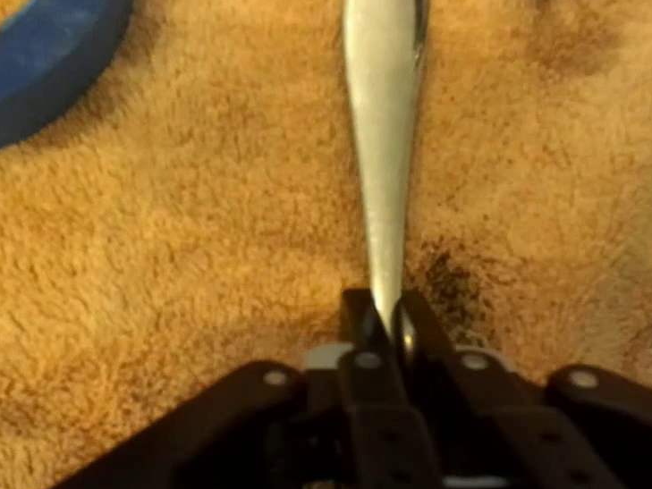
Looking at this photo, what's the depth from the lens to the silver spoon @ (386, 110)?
About 17.3 centimetres from the camera.
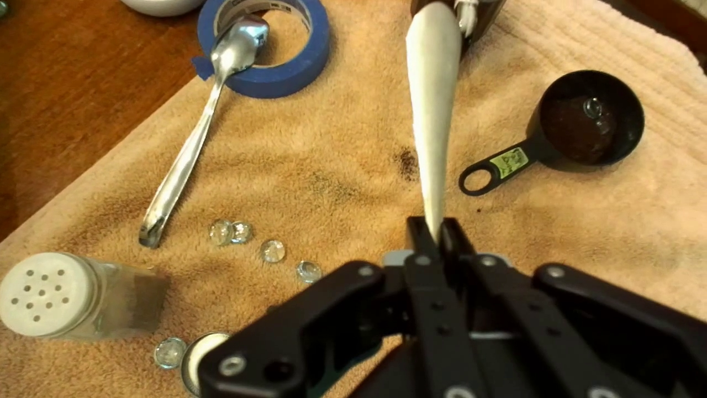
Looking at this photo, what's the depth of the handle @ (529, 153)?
About 31.4 centimetres from the camera.
